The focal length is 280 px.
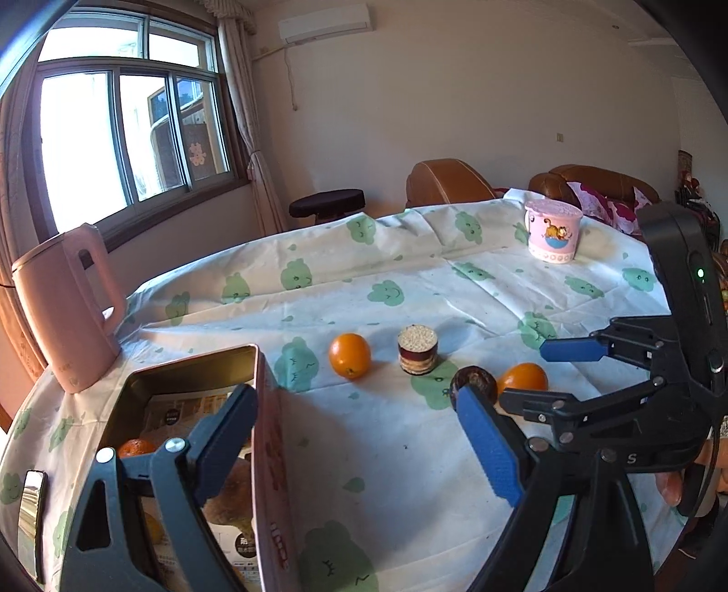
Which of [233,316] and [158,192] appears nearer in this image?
[233,316]

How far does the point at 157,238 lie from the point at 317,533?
1.51 metres

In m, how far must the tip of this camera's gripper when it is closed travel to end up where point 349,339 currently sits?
0.10

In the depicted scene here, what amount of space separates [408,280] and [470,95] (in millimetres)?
2456

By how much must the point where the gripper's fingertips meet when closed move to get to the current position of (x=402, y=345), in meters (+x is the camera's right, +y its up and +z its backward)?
(0.037, 0.008, -0.088)

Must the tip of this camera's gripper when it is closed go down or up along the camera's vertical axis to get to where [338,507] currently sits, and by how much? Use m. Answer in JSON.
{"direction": "down", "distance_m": 0.084}

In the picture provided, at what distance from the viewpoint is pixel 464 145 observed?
2.00m

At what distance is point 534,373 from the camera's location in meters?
0.17

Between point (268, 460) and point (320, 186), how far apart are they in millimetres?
2548

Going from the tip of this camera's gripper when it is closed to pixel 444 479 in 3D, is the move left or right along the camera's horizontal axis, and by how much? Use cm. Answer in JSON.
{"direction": "right", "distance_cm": 5.5}

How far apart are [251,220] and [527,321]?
2.25 metres

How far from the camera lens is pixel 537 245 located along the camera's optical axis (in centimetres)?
36.9

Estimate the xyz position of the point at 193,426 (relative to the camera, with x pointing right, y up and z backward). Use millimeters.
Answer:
(-143, -101, -200)

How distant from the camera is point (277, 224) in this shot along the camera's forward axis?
2.23 meters

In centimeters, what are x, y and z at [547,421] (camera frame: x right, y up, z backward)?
(10.2, -5.9, -11.4)

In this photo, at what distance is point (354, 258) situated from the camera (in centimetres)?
39.5

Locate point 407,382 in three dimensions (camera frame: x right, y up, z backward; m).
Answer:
(0.042, -0.058, -0.220)

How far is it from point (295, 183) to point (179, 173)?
1.17 m

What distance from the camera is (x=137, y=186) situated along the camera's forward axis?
102.4 centimetres

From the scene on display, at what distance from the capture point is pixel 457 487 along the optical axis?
0.14 metres

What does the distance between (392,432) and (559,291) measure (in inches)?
11.22

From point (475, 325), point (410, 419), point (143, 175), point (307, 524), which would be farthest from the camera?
point (143, 175)

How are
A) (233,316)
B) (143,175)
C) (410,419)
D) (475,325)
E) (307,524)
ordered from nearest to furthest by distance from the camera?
(307,524) → (410,419) → (475,325) → (233,316) → (143,175)

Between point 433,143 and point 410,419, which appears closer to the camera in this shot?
point 410,419

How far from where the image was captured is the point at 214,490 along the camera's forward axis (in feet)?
0.21

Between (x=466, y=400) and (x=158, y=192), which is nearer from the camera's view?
(x=466, y=400)

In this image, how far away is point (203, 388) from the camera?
0.23 metres
